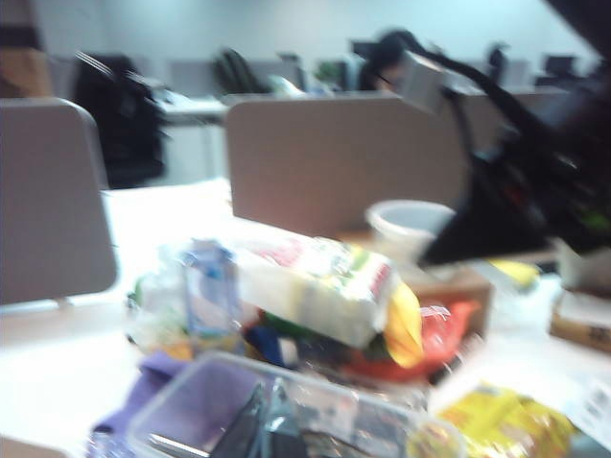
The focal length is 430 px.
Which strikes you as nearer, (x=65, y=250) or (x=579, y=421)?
(x=579, y=421)

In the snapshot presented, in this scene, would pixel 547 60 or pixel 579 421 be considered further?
pixel 547 60

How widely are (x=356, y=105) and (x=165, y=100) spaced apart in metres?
3.528

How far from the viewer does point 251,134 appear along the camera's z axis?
2.436 feet

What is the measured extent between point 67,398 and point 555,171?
614mm

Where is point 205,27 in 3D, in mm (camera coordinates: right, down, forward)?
(-1109, -2244, 4897)

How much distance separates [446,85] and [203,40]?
5265 millimetres

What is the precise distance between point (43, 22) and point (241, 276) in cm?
589.2

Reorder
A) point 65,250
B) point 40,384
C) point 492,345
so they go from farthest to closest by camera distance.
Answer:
point 65,250, point 492,345, point 40,384

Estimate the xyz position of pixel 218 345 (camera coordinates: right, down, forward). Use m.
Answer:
(-0.101, 0.135, 0.507)

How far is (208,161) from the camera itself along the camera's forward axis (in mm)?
3770

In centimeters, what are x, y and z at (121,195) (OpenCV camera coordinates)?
(-58.6, -10.7, 140.3)

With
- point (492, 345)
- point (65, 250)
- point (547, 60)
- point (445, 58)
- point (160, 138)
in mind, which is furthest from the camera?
point (547, 60)

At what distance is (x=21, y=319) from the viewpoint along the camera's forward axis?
74.9 centimetres

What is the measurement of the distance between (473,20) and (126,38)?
12.675 ft

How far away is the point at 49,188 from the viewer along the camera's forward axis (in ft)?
2.264

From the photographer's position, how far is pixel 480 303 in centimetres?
66.1

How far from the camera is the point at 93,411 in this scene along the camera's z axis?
0.553 meters

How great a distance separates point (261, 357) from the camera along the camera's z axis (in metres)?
0.585

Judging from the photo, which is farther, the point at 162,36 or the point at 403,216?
the point at 162,36

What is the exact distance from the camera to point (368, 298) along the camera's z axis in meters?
0.471

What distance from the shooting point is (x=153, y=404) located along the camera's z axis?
1.387ft

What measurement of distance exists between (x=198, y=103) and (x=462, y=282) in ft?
12.228
